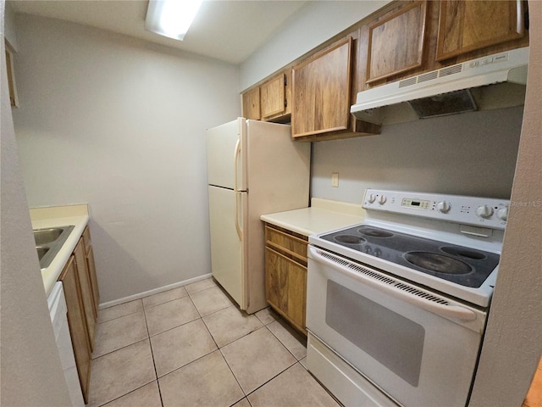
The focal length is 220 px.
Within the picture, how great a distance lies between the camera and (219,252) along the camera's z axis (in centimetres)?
231

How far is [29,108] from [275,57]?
6.55ft

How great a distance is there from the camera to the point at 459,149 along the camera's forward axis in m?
1.26

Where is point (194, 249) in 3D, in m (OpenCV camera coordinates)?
(-0.87, 0.52, 2.53)

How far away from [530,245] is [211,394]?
5.30 ft

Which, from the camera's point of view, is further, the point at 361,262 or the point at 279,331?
the point at 279,331

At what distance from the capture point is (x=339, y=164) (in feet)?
6.28

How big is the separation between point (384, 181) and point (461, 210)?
0.51 metres

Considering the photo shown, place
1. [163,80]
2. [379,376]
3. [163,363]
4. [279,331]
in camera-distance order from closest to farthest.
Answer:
[379,376], [163,363], [279,331], [163,80]

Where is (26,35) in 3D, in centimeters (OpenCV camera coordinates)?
(-181, -125, 165)

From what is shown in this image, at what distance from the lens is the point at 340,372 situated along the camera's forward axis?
1.23m

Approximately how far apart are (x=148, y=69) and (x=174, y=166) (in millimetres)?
913

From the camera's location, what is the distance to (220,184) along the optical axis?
2.12 metres

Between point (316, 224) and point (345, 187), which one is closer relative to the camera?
point (316, 224)

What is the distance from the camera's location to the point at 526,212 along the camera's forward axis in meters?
0.50

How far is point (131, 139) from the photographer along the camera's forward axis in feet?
6.83

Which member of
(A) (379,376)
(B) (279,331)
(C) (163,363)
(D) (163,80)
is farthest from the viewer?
(D) (163,80)

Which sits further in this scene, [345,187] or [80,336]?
[345,187]

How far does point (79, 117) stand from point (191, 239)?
147 cm

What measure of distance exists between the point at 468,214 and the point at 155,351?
2165mm

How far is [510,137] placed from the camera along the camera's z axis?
3.59ft

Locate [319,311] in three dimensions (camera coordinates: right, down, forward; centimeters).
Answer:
(29, 63, 131)

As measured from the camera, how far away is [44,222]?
5.62 feet
